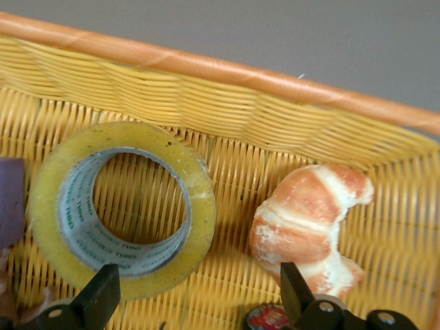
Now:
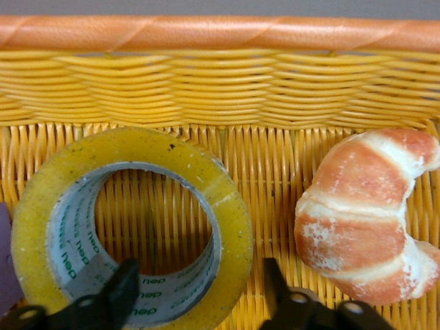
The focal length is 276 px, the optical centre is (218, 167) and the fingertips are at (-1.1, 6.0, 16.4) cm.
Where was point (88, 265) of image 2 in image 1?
[82, 222]
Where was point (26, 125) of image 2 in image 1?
[55, 101]
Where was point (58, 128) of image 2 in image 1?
[80, 108]
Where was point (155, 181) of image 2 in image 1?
[149, 167]
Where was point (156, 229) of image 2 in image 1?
[141, 207]
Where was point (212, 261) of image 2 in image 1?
[181, 237]
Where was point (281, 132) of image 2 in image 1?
[258, 150]
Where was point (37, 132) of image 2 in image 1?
[63, 108]
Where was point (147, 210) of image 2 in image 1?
[137, 190]
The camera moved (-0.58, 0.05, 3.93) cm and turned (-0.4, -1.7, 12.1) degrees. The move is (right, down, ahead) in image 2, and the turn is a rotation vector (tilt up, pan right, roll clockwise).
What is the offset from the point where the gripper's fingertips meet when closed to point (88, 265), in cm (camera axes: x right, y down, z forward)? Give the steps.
Match in image 1: (82, 222)
Lens distortion: small
With the camera's turn undone = (82, 222) rotated by (0.4, 1.7, -12.1) degrees = (106, 245)
Parallax in y = 245 - 265 = -20 px
Pixels from centre = 245 - 167 = 78 px
Depth = (focal length × move down - pixels from centre × move ahead) / parallax = (276 × 0.05 - 78 × 3.93) / (-20) = (13.8 - 306.54) / (-20) = -292.74 / (-20) = 14.6 cm
Right of the camera = (x - centre x) × depth / focal length = (88 - 218) × 14.6 / 276 = -6.9 cm
Down from the camera = (y - centre y) × depth / focal length = (265 - 167) × 14.6 / 276 = 5.2 cm
Offset = (right, down, depth) - fingertips = (-6.9, 5.2, 14.6) - (-1.1, 6.0, 16.4) = (-5.8, -0.8, -1.8) cm
Would closing now pinch that exact spot? no
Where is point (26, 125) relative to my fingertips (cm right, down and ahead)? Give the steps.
Match in image 1: (55, 101)
Lens distortion: small
With the camera's turn undone = (55, 101) rotated by (0.4, 1.7, -12.1) degrees = (55, 134)
Parallax in x = 55 - 26 = 29 px
Pixels from centre = 55 - 218 = -163 px
Depth = (focal length × move right - pixels from centre × move ahead) / parallax = (276 × (-0.58) - (-163) × 3.93) / 29 = (-160.08 - (-640.59)) / 29 = 480.51 / 29 = 16.6 cm
Right of the camera ≈ -11.7 cm
Down from the camera ≈ -2.5 cm
Offset = (right, down, depth) - fingertips = (-11.7, -2.5, 16.6) - (-1.1, 6.0, 16.4) = (-10.6, -8.5, 0.2) cm
Would closing now pinch that exact spot? no
